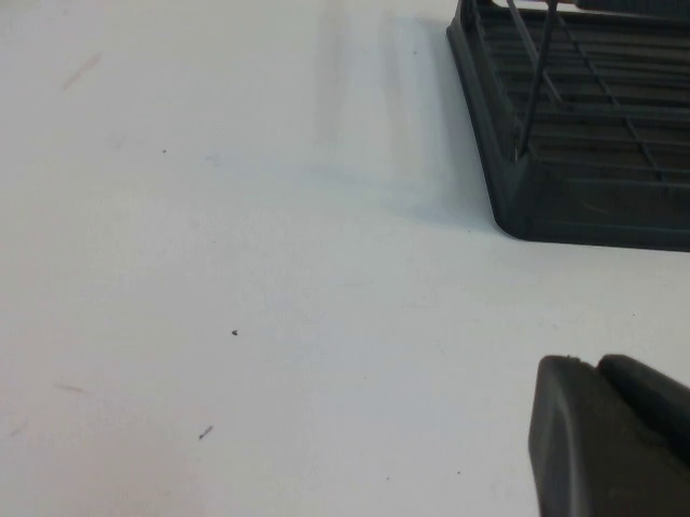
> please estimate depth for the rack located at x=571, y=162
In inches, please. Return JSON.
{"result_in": 14.7}
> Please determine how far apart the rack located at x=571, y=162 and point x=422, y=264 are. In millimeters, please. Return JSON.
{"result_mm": 108}
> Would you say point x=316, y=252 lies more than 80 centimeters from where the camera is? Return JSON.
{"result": false}
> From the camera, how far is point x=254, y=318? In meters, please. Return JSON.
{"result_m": 0.319}
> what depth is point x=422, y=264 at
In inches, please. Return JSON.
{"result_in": 13.7}
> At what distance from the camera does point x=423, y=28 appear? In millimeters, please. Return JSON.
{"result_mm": 569}
